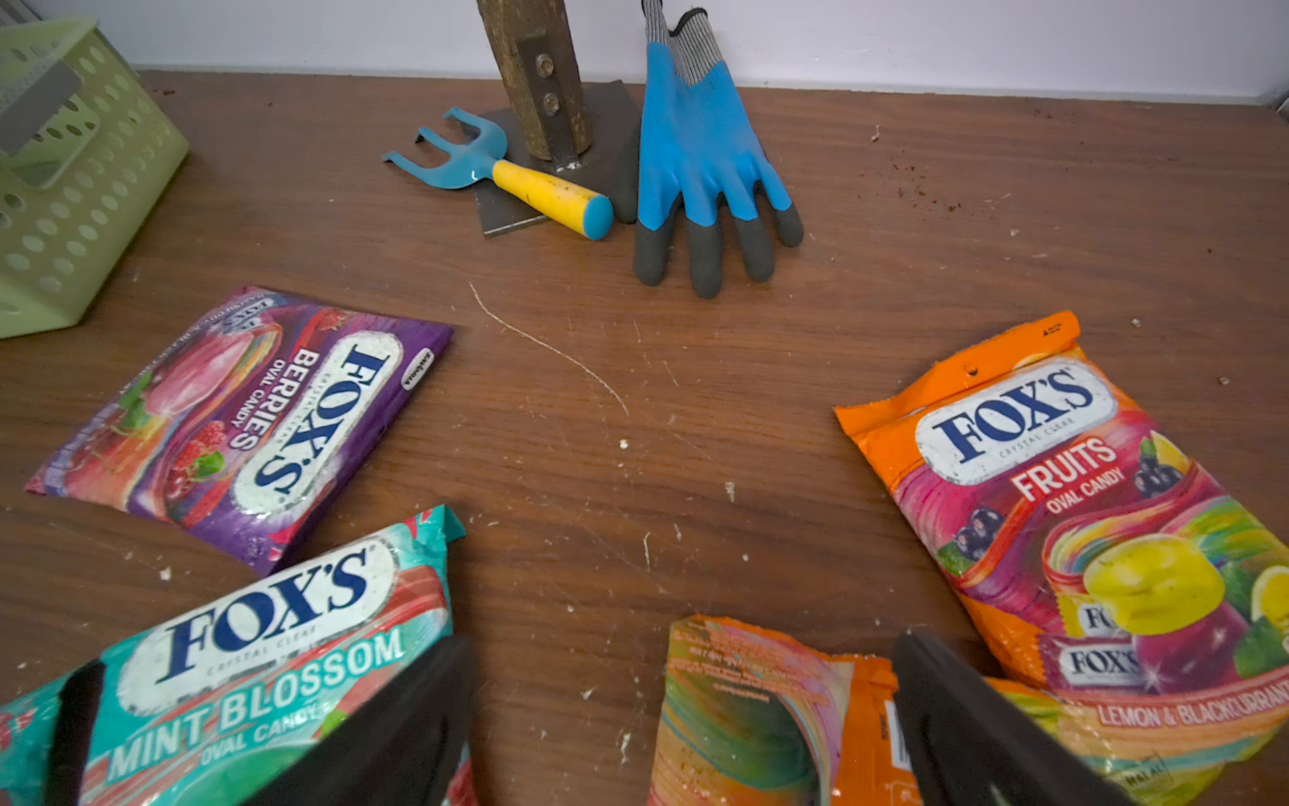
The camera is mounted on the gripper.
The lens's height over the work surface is 21.0 cm.
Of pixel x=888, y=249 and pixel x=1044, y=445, pixel x=888, y=249 is lower.
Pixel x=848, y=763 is 2.7 cm above the work surface.
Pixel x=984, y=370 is 1.5 cm above the work surface.
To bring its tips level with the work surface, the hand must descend 10.2 cm.
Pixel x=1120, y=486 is 2.4 cm above the work surface.
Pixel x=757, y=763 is 2.4 cm above the work surface.
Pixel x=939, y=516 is 1.8 cm above the work surface.
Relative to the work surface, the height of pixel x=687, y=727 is 1.8 cm.
